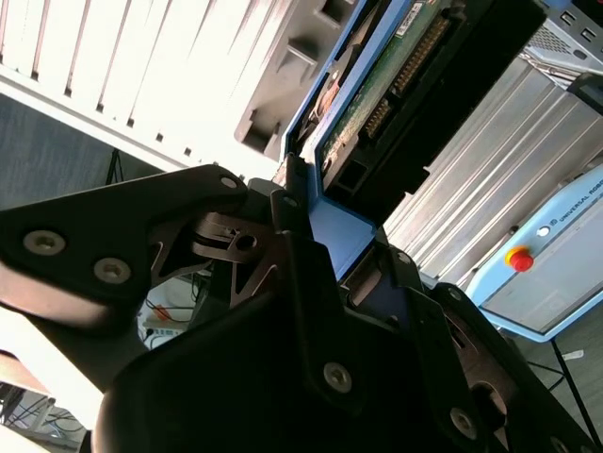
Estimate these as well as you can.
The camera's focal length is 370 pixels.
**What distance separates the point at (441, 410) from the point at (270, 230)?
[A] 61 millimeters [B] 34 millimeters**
A

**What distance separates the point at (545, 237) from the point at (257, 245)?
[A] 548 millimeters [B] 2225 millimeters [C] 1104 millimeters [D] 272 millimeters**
A

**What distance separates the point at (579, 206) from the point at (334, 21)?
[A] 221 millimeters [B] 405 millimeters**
B

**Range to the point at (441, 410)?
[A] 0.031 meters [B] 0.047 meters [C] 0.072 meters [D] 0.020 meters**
C

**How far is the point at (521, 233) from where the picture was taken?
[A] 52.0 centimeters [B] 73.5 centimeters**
A

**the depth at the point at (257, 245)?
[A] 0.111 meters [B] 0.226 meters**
A

